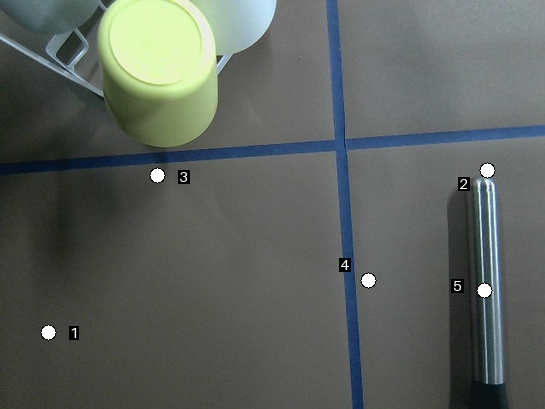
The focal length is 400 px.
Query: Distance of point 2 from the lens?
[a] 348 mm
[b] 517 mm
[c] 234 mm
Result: [a]
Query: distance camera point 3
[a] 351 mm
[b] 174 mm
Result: [a]
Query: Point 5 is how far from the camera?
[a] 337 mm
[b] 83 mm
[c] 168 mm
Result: [a]
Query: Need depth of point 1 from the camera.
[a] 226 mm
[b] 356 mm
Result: [b]
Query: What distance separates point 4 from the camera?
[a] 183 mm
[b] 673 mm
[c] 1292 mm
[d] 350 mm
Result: [d]
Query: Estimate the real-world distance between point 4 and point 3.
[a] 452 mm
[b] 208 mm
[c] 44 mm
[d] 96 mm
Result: [b]
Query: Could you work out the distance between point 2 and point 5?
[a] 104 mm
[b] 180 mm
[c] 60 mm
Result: [a]
